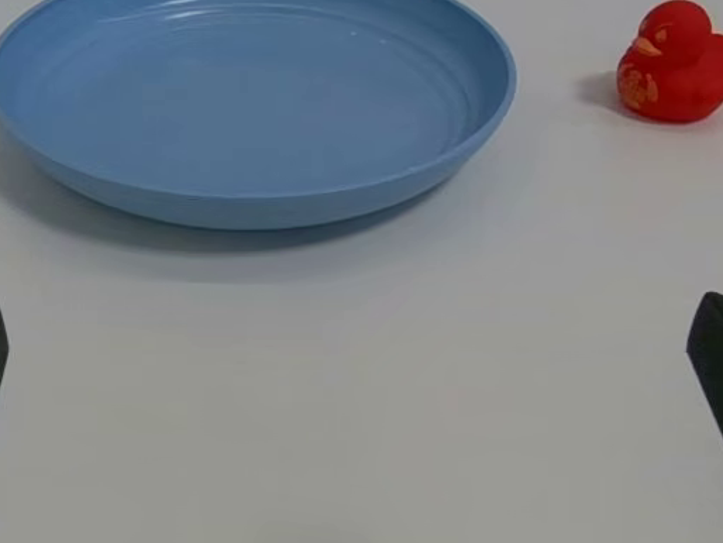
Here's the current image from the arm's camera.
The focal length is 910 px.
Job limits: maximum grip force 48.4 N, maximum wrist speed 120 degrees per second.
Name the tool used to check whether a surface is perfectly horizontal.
A spirit level
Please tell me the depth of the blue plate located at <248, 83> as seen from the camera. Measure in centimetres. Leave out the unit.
38.2
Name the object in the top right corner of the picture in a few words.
A red rubber duck
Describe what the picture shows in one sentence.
A shallow blue plate and a red rubber duck sit on a plain white surface, with dark gripper fingertips at the left and right edges.
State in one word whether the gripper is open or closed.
Open
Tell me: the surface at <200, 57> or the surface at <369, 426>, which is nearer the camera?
surface at <369, 426>
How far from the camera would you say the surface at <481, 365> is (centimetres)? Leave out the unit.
26.5
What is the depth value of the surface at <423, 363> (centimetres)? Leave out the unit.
26.4
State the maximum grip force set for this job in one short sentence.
The maximum grip force is 48.4 N.
